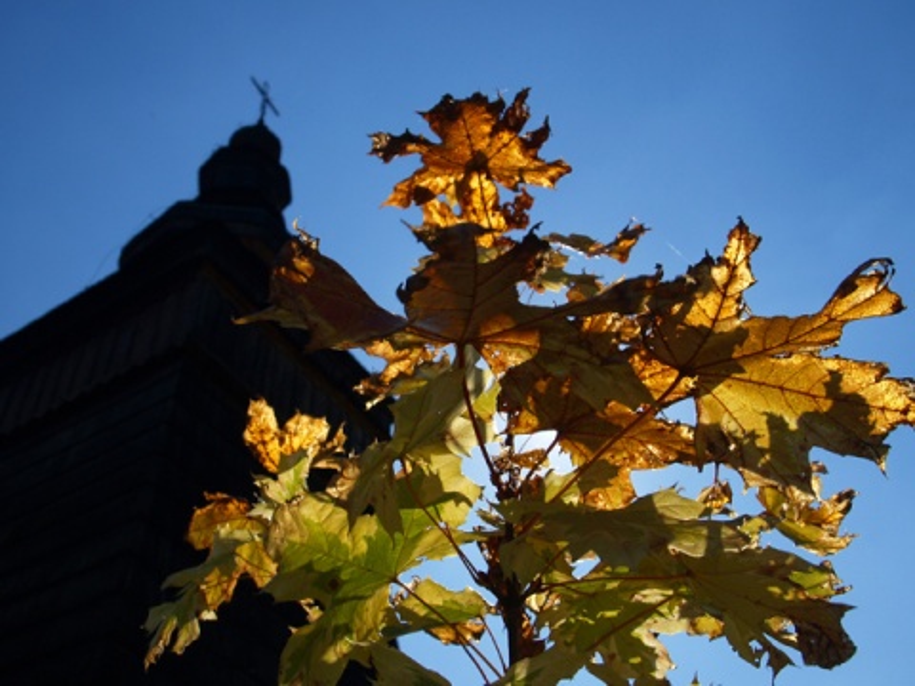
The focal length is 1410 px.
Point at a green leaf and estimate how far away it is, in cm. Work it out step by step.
Location: (437, 606)
Edges: (397, 610), (485, 603)
Apparent size = √((485 − 397)² + (610 − 603)²) = 88 px
Physical size ≈ 5.7 cm
Distance = focal length × physical size ÷ apparent size = 1410 × 5.7 ÷ 88 = 91.3 cm
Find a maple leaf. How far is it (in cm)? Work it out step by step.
Location: (471, 162)
Edges: (372, 153), (565, 162)
Apparent size = √((565 − 372)² + (162 − 153)²) = 193 px
Physical size ≈ 13.2 cm
Distance = focal length × physical size ÷ apparent size = 1410 × 13.2 ÷ 193 = 96.4 cm
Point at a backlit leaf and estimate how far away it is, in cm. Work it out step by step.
Location: (323, 300)
Edges: (273, 271), (387, 334)
Apparent size = √((387 − 273)² + (334 − 271)²) = 130 px
Physical size ≈ 7.6 cm
Distance = focal length × physical size ÷ apparent size = 1410 × 7.6 ÷ 130 = 82.4 cm
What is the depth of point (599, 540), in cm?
78.6
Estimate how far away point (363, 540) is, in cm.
87.3
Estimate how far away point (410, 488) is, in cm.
84.0
